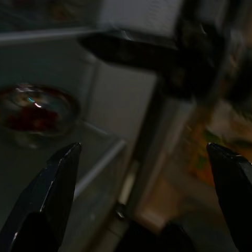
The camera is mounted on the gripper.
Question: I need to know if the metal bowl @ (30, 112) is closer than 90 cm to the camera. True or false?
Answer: true

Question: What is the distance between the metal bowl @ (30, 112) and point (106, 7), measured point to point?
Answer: It's about 26 cm.

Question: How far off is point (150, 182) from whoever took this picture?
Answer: 54 cm.

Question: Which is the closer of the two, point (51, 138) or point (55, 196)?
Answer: point (55, 196)

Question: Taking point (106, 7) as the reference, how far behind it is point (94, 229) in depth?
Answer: Roughly 12 cm farther from the camera.

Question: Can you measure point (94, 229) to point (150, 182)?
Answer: Around 18 cm, point to point.

